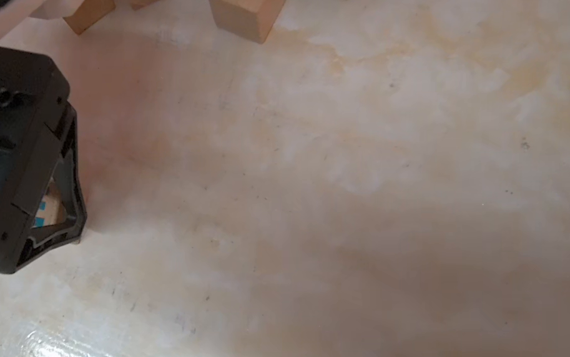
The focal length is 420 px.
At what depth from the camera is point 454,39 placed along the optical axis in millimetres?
240

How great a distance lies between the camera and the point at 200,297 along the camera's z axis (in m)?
0.21

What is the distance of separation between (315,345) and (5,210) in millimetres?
151

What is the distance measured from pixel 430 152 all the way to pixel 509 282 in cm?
6.2

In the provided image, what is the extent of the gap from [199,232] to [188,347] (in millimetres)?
56

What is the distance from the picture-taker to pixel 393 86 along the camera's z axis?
0.770ft

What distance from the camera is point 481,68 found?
0.776ft

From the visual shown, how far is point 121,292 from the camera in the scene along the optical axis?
0.688 feet

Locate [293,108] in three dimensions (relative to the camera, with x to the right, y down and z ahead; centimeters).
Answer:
(0.1, -3.3, 23.3)

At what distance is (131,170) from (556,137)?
0.20m

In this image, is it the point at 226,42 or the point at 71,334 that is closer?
the point at 71,334

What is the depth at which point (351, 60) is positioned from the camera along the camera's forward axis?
9.38 inches

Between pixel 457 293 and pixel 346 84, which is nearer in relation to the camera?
pixel 457 293

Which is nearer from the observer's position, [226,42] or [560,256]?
[560,256]

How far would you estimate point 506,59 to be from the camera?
0.24 meters

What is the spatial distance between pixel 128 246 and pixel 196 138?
67 mm

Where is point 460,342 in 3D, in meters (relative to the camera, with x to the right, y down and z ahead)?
(0.072, 0.068, 0.209)

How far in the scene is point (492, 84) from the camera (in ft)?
0.77

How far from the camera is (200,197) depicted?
0.22m

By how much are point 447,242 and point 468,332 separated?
1.45 inches

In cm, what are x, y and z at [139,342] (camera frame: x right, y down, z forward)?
(-7.5, 8.0, 20.4)
